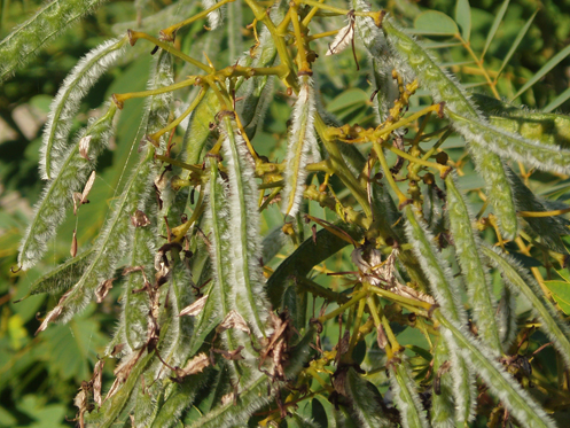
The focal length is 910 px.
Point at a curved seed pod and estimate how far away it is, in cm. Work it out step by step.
Position in the image: (124, 203)
Edges: (67, 320), (170, 56)
Apparent size = sqrt((170 - 67)^2 + (320 - 56)^2) = 283 px
Actual size: about 10.8 cm
Distance from the camera = focal length * actual size / apparent size = 910 * 10.8 / 283 = 34.7 cm
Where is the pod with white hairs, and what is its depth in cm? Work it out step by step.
Position in the image: (447, 305)
Edges: (413, 207), (473, 418)
Apparent size = sqrt((473 - 413)^2 + (418 - 207)^2) = 219 px
Actual size: about 7.8 cm
Distance from the camera = focal length * actual size / apparent size = 910 * 7.8 / 219 = 32.4 cm
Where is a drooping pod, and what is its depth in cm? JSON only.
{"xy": [30, 38], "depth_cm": 36.4}
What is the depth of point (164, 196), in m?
0.355
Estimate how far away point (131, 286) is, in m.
0.350
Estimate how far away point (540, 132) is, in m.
0.351
